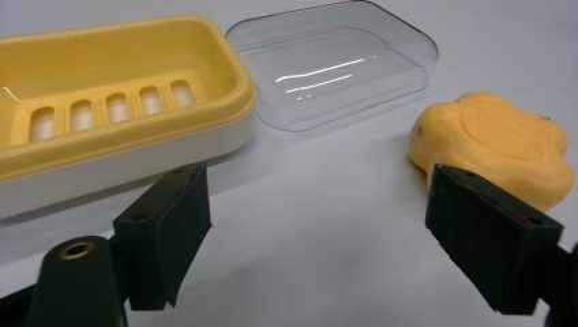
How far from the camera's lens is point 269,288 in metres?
0.184

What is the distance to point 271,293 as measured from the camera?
182 millimetres

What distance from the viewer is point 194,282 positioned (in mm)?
179
